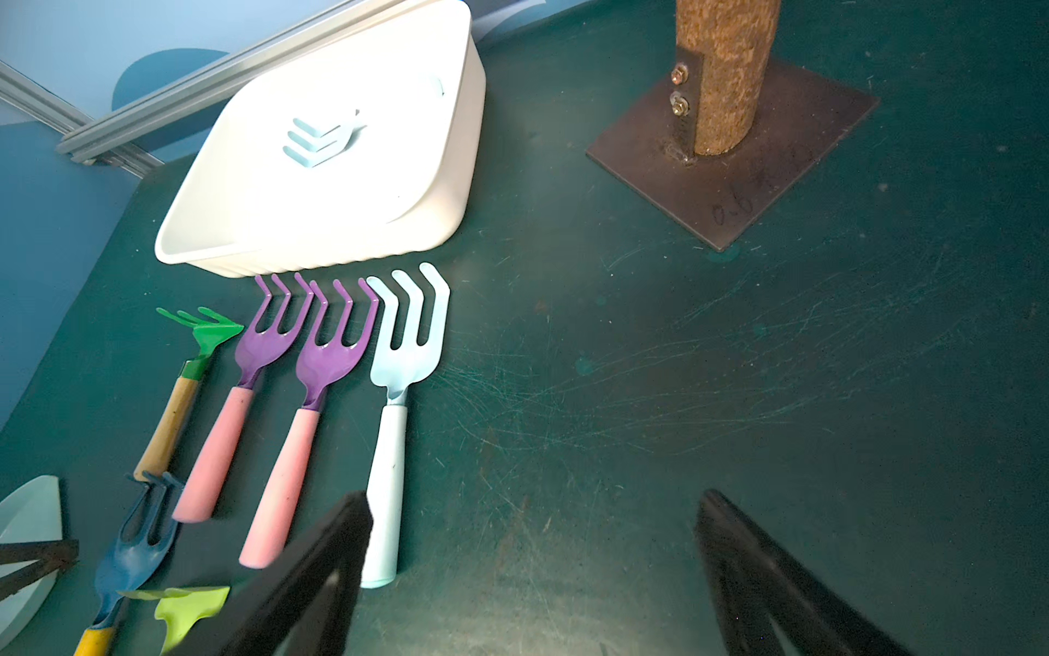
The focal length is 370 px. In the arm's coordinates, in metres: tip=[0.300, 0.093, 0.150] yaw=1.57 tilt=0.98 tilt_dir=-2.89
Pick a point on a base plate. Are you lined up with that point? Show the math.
Base plate: pixel (712, 192)
Going straight down, the gripper lands at: (607, 520)
Error right in the picture: about 0.094 m
Error up in the picture: about 0.200 m
Picture right, in the arm's axes = (cos(yaw), sin(yaw)) = (cos(1.57), sin(1.57)) = (0.001, 1.000)
Picture up, in the arm's axes = (-sin(yaw), cos(yaw)) = (-1.000, 0.001)
Move = error right * picture right + error up * picture up = 0.094 * (0.001, 1.000) + 0.200 * (-1.000, 0.001) = (-0.200, 0.094) m
Target = tip + move = (0.300, 0.093) + (-0.200, 0.094) = (0.100, 0.187) m
Length of the move = sqrt((-0.200)^2 + 0.094^2) = 0.221 m
Lined up (within 0.02 m)? 0.221 >= 0.02, so no
